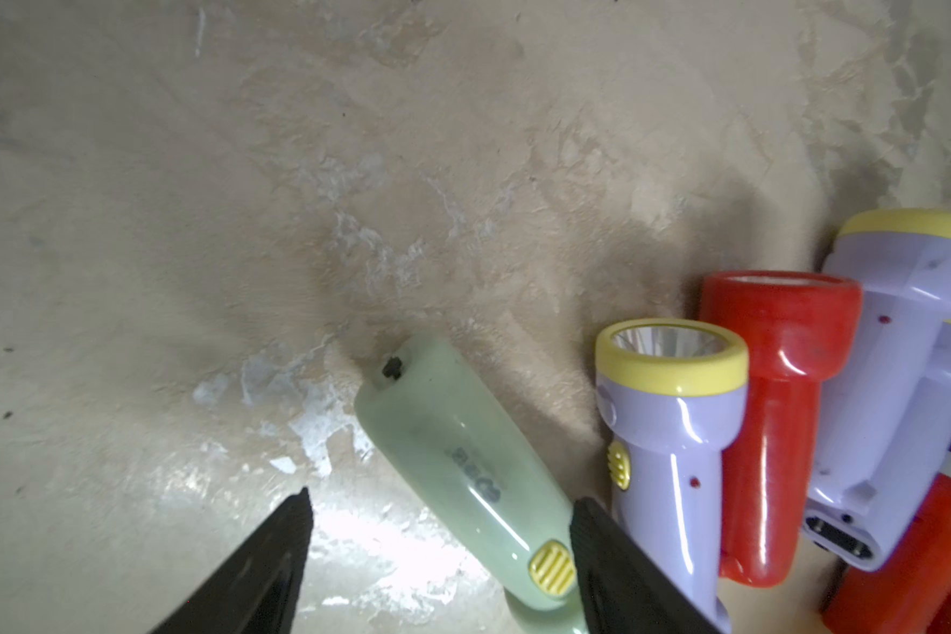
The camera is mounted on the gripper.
Measured left/right from the fingertips, the red flashlight at (792, 312) sits 12.0 centimetres right.
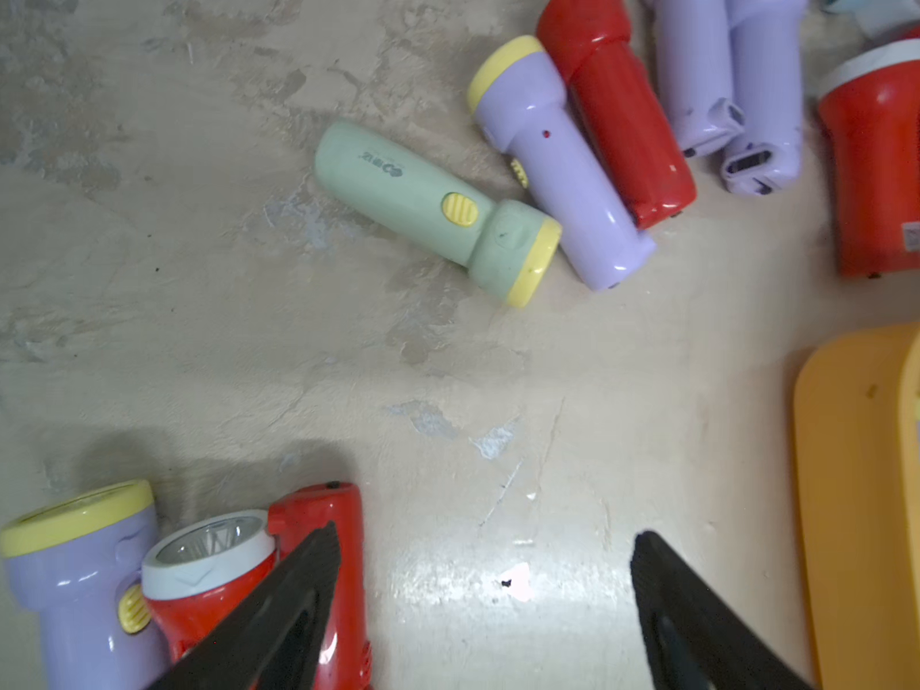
Measured left/right from the fingertips, the red flashlight at (584, 30) sits 4.9 centimetres right.
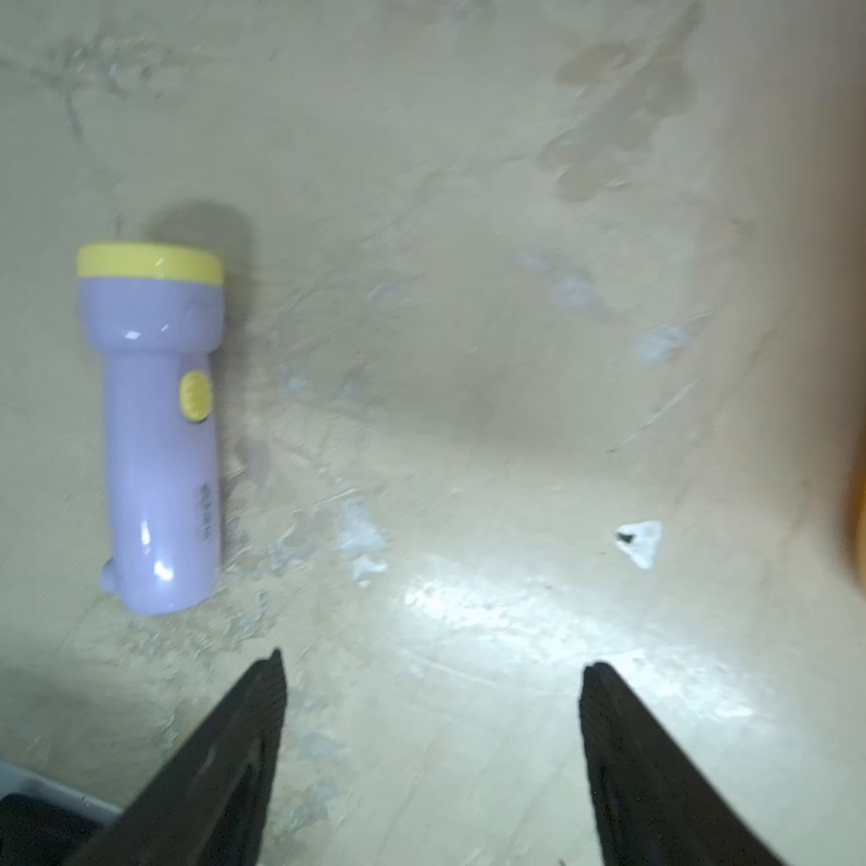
Measured left/right from the fingertips, the lilac flashlight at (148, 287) sits 9.2 centimetres left.
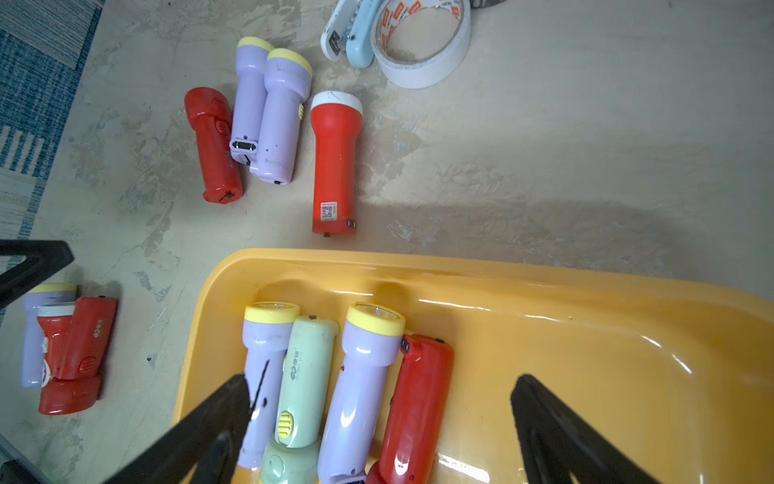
Measured left/right from the fingertips, the red flashlight at (337, 108) sits 4.2 centimetres left.
